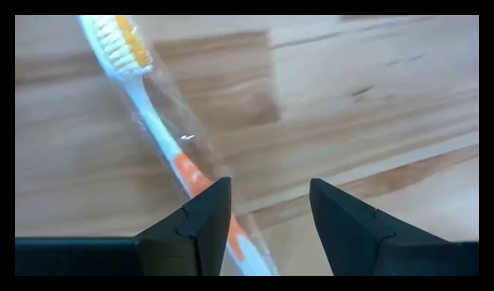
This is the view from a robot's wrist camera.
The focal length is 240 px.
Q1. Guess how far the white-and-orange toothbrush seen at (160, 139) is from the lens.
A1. Approximately 9.8 cm.

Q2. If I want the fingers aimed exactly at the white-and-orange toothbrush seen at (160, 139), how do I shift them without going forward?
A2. Left by 4.7 cm, up by 2.5 cm.

